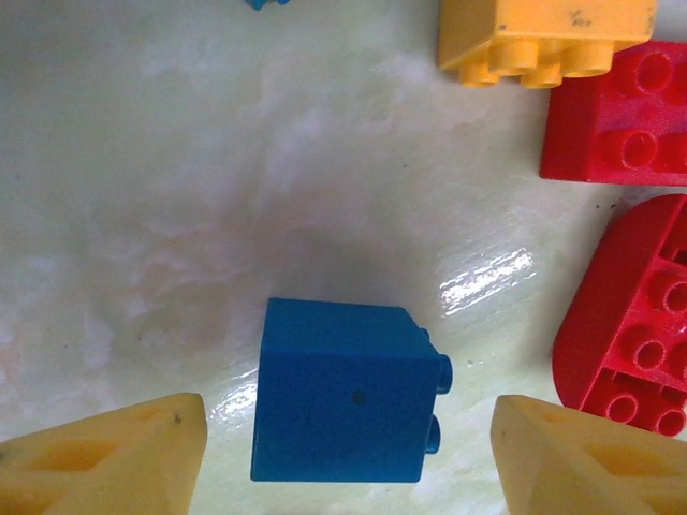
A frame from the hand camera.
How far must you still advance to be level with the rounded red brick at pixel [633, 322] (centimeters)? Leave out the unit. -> 2.1
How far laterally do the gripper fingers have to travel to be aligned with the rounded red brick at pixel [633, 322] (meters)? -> right 0.075
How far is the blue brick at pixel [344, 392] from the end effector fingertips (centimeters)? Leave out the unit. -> 0.7
